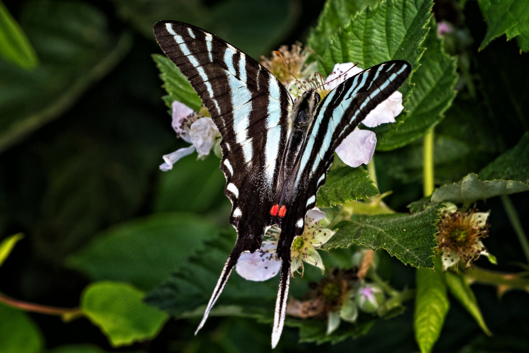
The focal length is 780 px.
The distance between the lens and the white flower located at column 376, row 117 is 16.6 cm.
